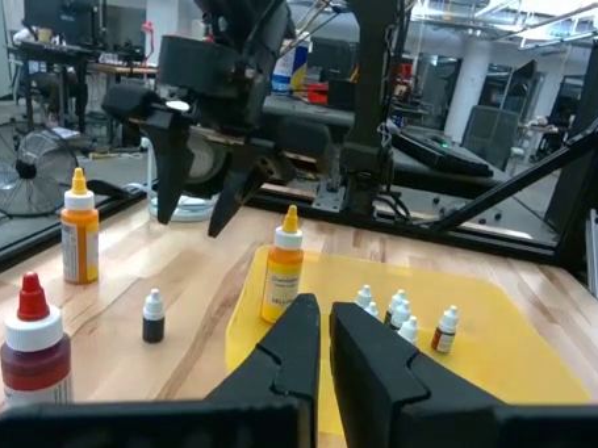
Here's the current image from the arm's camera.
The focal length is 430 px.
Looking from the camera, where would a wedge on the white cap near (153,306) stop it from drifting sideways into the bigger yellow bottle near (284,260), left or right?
right
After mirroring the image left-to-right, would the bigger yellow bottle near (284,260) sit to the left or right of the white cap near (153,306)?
left
